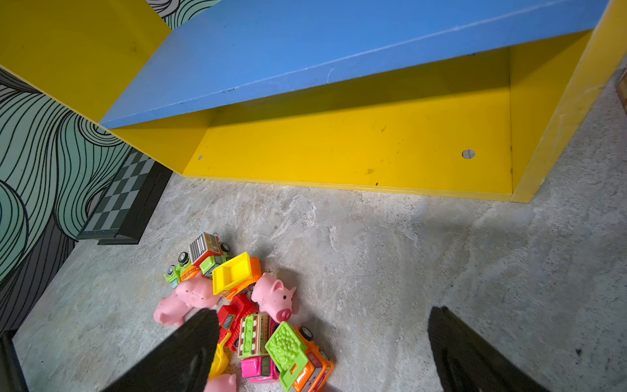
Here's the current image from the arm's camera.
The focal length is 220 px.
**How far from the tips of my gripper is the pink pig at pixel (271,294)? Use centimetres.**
11.8 centimeters

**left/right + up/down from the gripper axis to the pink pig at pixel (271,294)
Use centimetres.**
4.4 centimeters to the left, then 7.8 centimeters down

